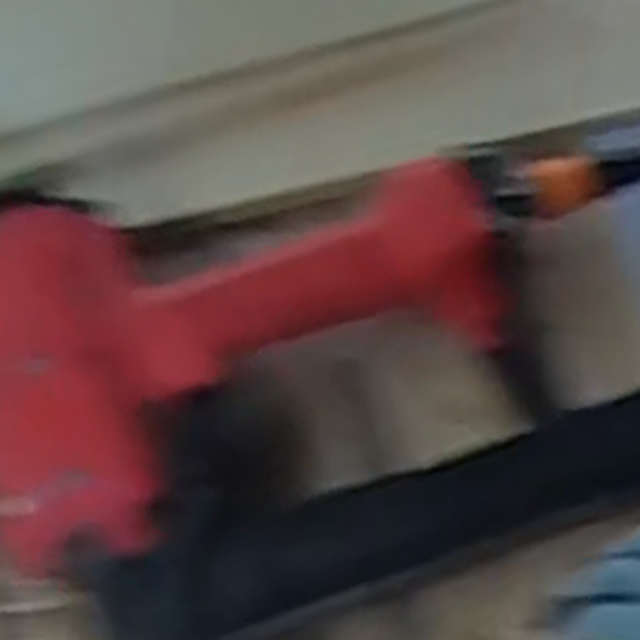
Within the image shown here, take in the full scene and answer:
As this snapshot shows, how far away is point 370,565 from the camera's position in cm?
59.6

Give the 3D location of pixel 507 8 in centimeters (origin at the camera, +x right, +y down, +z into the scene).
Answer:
(8.8, -14.5, 70.7)

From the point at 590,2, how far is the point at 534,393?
19.0cm

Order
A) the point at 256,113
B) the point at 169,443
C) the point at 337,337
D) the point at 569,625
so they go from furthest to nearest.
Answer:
1. the point at 256,113
2. the point at 337,337
3. the point at 169,443
4. the point at 569,625

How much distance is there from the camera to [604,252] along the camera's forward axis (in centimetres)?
67.7

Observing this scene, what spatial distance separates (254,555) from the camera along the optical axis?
1.936ft

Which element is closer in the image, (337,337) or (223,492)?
(223,492)

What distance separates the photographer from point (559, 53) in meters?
0.718

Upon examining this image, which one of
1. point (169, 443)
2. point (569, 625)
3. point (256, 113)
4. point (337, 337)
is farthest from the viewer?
point (256, 113)

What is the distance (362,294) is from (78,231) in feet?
0.405

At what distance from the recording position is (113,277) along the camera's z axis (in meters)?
0.622

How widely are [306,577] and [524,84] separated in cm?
27.8

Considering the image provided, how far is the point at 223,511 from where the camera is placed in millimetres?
591

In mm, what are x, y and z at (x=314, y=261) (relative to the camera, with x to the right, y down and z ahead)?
(-2, -25, 645)

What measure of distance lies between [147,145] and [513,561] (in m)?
0.259

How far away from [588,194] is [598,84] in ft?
0.246

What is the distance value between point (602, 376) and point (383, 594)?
15.2 cm

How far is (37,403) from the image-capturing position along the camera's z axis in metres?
0.581

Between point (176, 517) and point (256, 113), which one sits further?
point (256, 113)

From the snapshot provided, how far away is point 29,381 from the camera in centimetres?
58.4

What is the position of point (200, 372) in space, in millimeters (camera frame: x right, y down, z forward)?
(-49, 22, 616)

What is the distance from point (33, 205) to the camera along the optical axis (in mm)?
632

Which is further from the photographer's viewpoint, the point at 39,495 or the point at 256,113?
the point at 256,113
